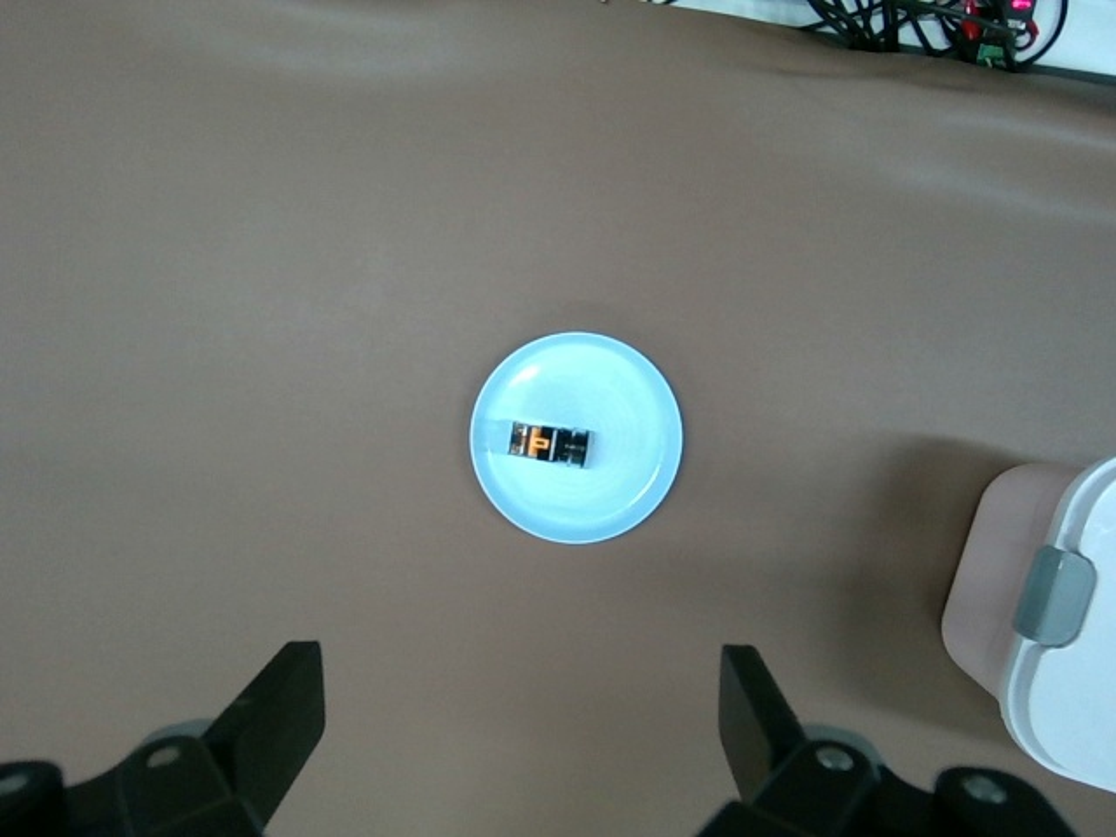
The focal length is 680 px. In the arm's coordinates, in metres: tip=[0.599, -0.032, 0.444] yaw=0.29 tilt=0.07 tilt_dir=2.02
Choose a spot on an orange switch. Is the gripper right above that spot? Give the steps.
Orange switch: at (550, 443)
Going straight down, the gripper lands at: (559, 487)
Offset right in the picture ≈ -0.007 m
Offset up in the picture ≈ 0.041 m
Picture right, in the arm's axes = (cos(yaw), sin(yaw)) = (cos(0.29), sin(0.29)) = (0.958, 0.286)
Picture up, in the arm's axes = (-sin(yaw), cos(yaw)) = (-0.286, 0.958)
Move = offset right × picture right + offset up × picture up = -0.007 × (0.958, 0.286) + 0.041 × (-0.286, 0.958) = (-0.018, 0.037) m
Goal = tip + move = (0.599, -0.032) + (-0.018, 0.037) = (0.581, 0.005) m
Distance to move = √((-0.018)² + 0.037²) = 0.041 m
Lined up (within 0.02 m)? 0.041 ≥ 0.02, so no
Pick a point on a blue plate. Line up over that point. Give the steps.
Blue plate: at (576, 517)
Going straight down, the gripper lands at: (559, 487)
Offset right in the picture ≈ 0.015 m
Offset up in the picture ≈ -0.027 m
Picture right, in the arm's axes = (cos(yaw), sin(yaw)) = (cos(0.29), sin(0.29)) = (0.958, 0.286)
Picture up, in the arm's axes = (-sin(yaw), cos(yaw)) = (-0.286, 0.958)
Move = offset right × picture right + offset up × picture up = 0.015 × (0.958, 0.286) + (-0.027) × (-0.286, 0.958) = (0.022, -0.022) m
Goal = tip + move = (0.599, -0.032) + (0.022, -0.022) = (0.621, -0.054) m
Distance to move = √(0.022² + (-0.022)²) = 0.031 m
Lined up already (within 0.02 m)? 0.031 ≥ 0.02, so no
